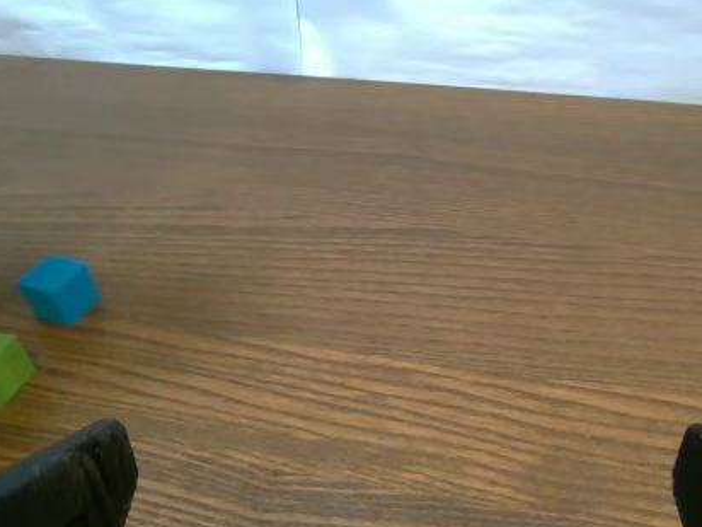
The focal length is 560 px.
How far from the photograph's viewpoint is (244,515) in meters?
0.23

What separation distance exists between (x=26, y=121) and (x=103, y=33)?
0.16 m

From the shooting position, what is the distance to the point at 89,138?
1.697ft

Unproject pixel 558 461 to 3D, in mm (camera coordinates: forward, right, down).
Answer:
(242, 94, 89)

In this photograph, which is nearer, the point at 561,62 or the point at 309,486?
the point at 309,486

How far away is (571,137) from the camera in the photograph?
477 millimetres

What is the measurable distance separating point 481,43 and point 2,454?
0.50 metres

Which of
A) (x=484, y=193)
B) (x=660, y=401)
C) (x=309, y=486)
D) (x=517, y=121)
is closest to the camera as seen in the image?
(x=309, y=486)

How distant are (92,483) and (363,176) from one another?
370 mm

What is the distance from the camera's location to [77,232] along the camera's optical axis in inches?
15.90

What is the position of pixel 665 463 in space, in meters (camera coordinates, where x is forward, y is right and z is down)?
(0.237, 0.142, 0.090)

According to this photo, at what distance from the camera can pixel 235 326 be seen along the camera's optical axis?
0.32 metres

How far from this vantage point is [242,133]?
51.0cm

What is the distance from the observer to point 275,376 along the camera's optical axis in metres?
0.29

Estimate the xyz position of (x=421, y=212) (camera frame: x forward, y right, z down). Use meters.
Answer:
(0.401, 0.052, -0.037)

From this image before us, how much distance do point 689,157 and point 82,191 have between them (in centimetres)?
48.6

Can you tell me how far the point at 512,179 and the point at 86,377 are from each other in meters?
0.32

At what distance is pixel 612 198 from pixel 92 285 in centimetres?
35.6

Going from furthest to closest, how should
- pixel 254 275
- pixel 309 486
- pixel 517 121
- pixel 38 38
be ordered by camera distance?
1. pixel 38 38
2. pixel 517 121
3. pixel 254 275
4. pixel 309 486

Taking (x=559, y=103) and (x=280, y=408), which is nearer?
(x=280, y=408)

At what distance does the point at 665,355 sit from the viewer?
0.28m

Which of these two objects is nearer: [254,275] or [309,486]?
[309,486]

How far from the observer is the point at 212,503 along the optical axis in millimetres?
238
